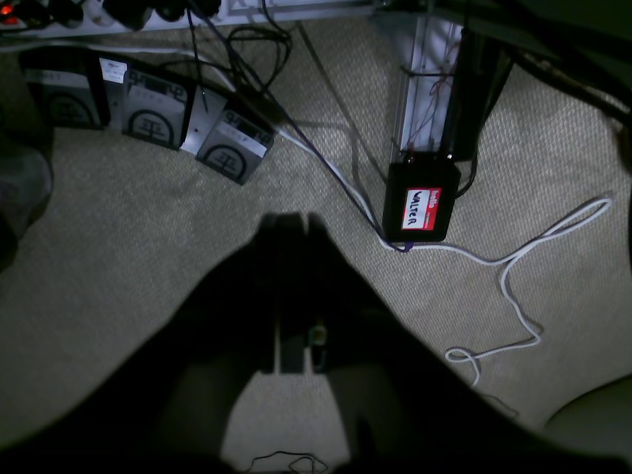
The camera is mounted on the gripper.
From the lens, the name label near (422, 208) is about 60 cm away.
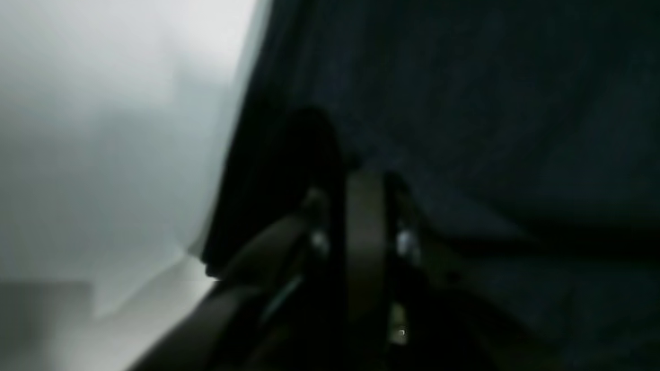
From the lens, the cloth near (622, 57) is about 18 cm away.
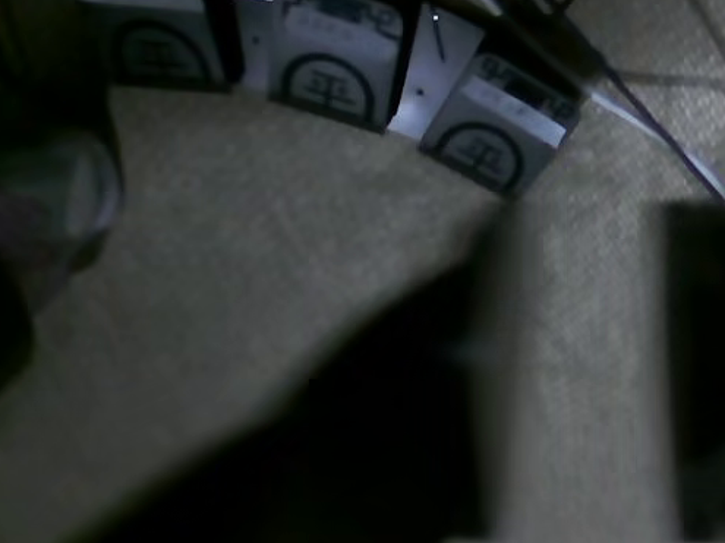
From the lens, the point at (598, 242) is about 68 cm away.
